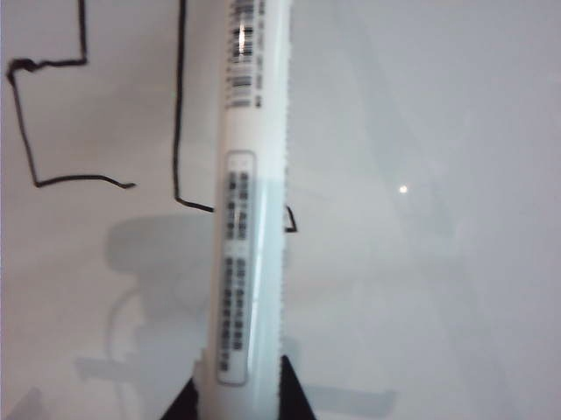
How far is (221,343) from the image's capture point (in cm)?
7.5

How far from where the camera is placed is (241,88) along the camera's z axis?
77 mm

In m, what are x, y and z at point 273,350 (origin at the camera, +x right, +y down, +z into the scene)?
(-0.002, 0.027, 0.076)

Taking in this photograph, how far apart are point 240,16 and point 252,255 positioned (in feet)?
0.150

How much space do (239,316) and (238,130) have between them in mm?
35

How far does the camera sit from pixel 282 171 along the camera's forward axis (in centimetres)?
8.1

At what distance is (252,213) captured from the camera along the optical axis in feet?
0.249

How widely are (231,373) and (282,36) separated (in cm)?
6.6

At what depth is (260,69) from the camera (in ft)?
0.253

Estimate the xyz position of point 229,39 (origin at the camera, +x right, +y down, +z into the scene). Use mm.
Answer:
(-11, -32, 76)

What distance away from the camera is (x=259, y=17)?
7.7 cm

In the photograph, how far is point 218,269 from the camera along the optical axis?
0.248 ft

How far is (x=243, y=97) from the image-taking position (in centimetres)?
7.7

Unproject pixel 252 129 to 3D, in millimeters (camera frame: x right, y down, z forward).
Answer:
(-6, -15, 77)

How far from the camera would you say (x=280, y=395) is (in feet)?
0.264
